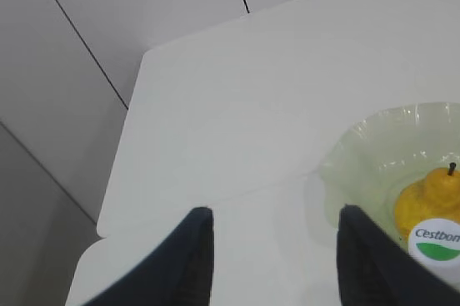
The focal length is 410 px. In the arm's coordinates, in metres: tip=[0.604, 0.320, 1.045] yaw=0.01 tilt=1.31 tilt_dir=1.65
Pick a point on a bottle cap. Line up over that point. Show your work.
Bottle cap: pixel (442, 245)
Where the gripper would land: below the image
Error right in the image: about 0.065 m
Error up in the image: about 0.057 m
Image right, in the arm's axes = (cos(yaw), sin(yaw)) = (cos(0.01), sin(0.01)) = (1.000, 0.010)
Image up, in the arm's axes = (-sin(yaw), cos(yaw)) = (-0.010, 1.000)
Move = error right * image right + error up * image up = 0.065 * (1.000, 0.010) + 0.057 * (-0.010, 1.000) = (0.064, 0.058) m
Target = tip + move = (0.604, 0.320) + (0.064, 0.058) = (0.668, 0.378) m
Length of the move = sqrt(0.064^2 + 0.058^2) = 0.086 m
Already lined up (within 0.02 m)? 0.086 >= 0.02, so no
